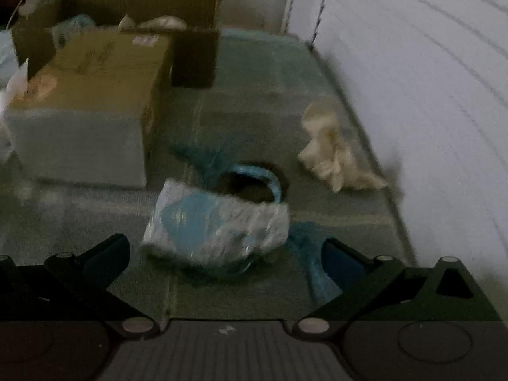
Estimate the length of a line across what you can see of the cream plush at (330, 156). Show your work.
True span: about 3.6 cm
Endpoints: (309, 171), (350, 143)
Span in the image = sqrt((350 - 309)^2 + (171 - 143)^2) = 50 px
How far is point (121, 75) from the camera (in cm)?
17.6
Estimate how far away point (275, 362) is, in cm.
4.5
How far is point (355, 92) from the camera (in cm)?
30.7
